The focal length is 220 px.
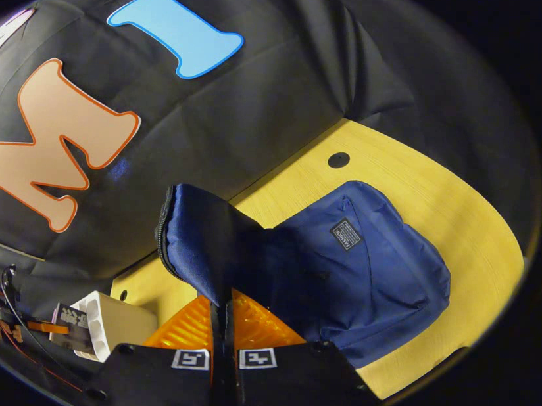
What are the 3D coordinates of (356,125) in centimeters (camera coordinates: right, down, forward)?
(26.7, -25.6, 55.5)

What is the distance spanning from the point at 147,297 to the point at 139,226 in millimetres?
237

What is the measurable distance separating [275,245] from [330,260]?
10.2 centimetres

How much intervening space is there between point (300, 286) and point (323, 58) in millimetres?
568

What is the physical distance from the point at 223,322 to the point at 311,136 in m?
0.562

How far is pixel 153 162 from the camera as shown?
0.388 meters

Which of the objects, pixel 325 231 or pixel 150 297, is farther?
pixel 150 297

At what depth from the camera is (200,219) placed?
0.153 metres

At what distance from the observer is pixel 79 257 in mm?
397

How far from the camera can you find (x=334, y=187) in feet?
1.481

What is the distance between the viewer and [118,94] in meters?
0.269

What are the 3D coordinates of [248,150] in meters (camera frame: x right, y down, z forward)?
(-0.050, -0.143, 0.488)

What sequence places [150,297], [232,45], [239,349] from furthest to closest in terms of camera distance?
[150,297] → [232,45] → [239,349]

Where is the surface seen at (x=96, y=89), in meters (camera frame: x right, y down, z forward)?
(-0.312, -0.253, 0.234)

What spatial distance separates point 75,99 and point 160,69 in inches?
7.28

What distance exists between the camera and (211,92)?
1.193 ft

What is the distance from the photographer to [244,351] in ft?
0.213

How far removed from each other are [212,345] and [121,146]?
430 millimetres

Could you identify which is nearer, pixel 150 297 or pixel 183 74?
pixel 183 74

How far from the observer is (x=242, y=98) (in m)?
0.402

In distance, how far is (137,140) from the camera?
1.126 ft

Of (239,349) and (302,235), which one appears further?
(302,235)

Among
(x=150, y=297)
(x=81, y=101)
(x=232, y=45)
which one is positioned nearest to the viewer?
(x=81, y=101)
